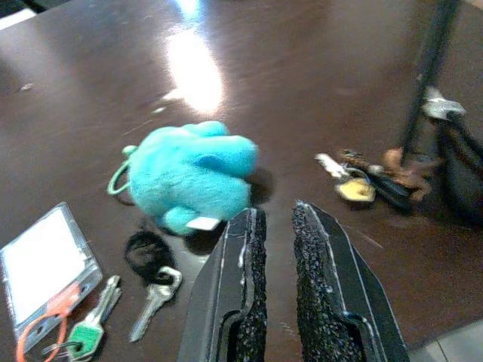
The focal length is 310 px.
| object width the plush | 9cm |
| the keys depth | 20cm |
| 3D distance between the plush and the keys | 11cm |
